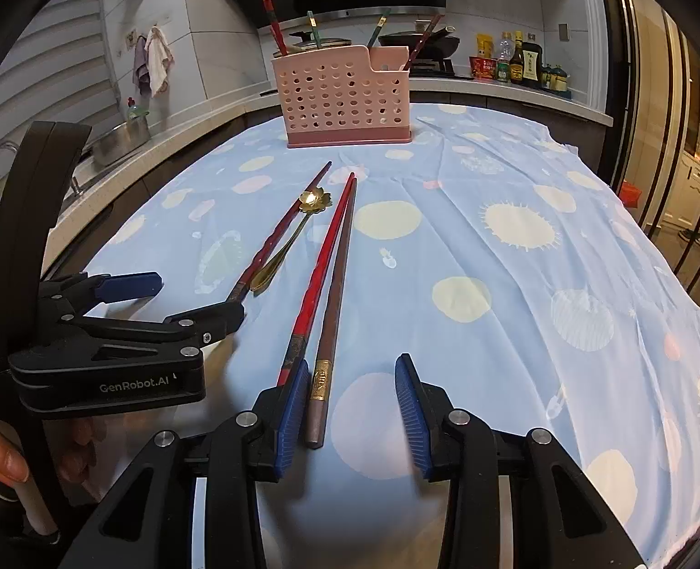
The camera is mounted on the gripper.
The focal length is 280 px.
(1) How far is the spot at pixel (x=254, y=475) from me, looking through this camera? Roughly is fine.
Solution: 0.06 m
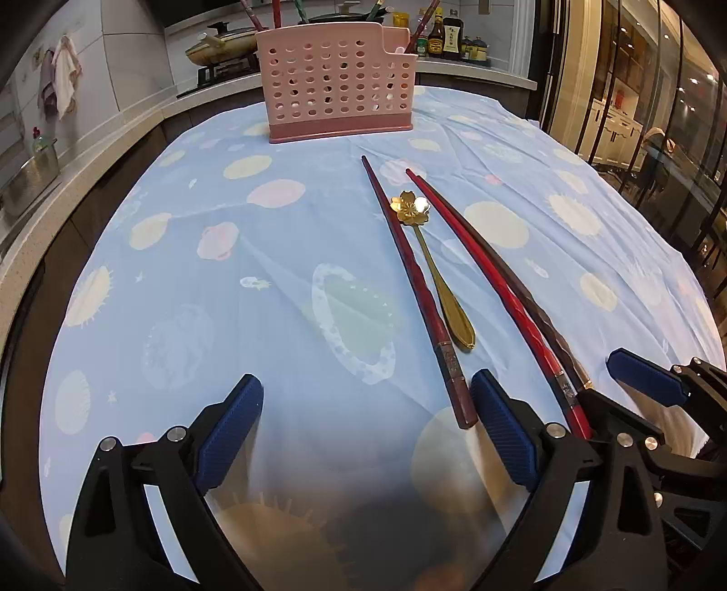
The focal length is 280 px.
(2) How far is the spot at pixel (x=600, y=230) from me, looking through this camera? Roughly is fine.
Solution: 0.19 m
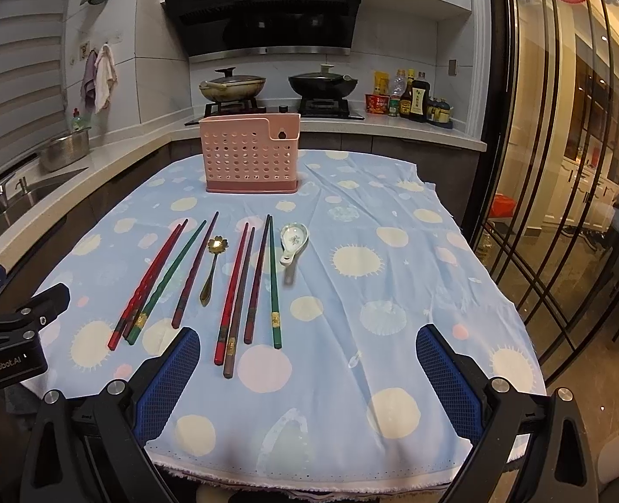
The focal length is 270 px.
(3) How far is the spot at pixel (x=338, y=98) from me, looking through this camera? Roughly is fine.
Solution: 1.09 m
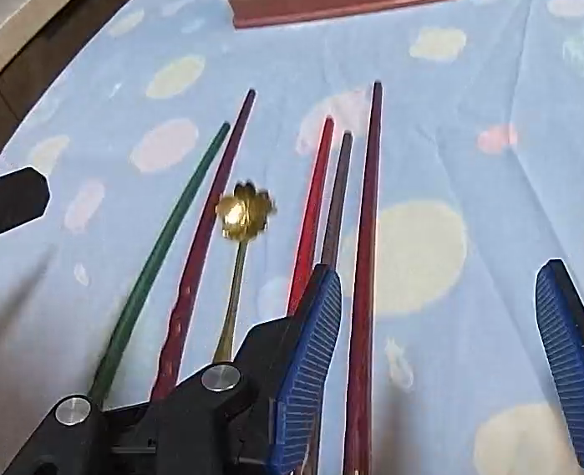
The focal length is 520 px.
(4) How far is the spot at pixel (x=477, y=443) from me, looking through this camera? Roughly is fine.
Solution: 0.15 m
